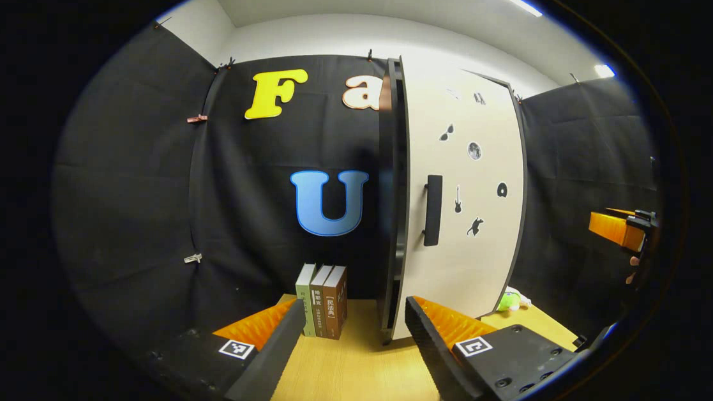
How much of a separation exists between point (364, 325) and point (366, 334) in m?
0.061

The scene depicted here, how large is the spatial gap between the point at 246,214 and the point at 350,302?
643mm

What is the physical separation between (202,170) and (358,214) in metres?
0.754

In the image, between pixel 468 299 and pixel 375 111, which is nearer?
pixel 468 299

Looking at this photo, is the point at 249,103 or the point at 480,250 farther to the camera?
the point at 249,103

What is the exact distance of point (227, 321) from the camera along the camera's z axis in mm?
694

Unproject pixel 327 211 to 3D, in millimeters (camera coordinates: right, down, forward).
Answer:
(-124, 52, 874)

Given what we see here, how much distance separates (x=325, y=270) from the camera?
64.3cm

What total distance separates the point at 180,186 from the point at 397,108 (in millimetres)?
871

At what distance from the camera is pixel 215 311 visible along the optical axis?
658mm

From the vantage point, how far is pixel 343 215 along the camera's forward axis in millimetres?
886

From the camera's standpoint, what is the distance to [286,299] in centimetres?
82.5

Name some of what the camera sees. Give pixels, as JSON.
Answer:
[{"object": "light wooden counter", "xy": [353, 368]}]

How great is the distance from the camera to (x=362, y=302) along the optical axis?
0.817 metres

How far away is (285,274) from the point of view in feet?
2.805

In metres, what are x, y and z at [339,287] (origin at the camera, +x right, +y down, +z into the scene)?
(-0.052, 0.304, 0.573)

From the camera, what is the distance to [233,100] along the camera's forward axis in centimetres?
75.8
